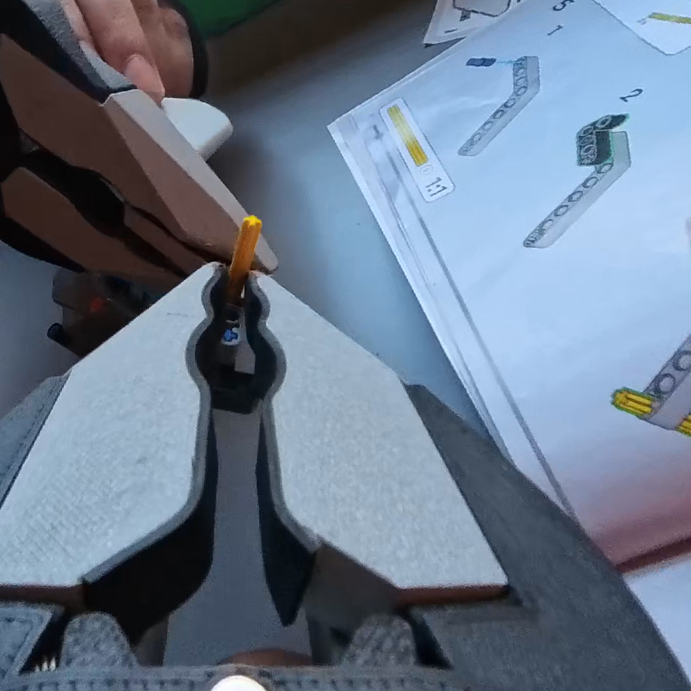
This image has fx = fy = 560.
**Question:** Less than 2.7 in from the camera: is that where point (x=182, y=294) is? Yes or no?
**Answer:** No

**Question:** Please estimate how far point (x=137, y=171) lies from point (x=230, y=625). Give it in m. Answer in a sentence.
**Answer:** A straight line from point (x=137, y=171) to point (x=230, y=625) would be 0.129 m long.

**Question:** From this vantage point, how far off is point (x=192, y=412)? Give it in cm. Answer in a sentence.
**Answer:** The distance between the lens and point (x=192, y=412) is 8.7 cm.

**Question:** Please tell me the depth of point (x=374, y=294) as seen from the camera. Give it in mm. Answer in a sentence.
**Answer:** Point (x=374, y=294) lies at roughly 191 mm from the camera.

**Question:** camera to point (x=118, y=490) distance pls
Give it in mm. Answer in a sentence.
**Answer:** Along the camera's viewing axis, point (x=118, y=490) is 71 mm out.

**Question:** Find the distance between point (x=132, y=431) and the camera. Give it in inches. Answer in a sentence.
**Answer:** The estimated depth of point (x=132, y=431) from the camera is 3.2 in.

